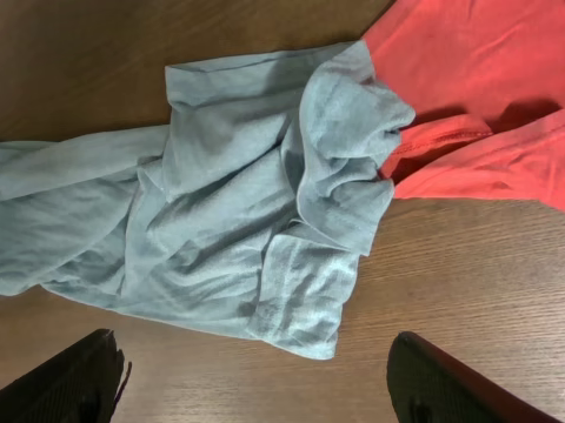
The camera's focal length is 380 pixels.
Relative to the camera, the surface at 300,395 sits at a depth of 31.3 cm.
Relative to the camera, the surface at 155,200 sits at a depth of 32.6 cm.
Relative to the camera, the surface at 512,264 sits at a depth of 25.4 cm.
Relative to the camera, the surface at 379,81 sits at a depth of 25.5 cm.
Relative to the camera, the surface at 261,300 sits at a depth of 30.7 cm.
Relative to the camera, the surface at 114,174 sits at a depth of 33.5 cm.
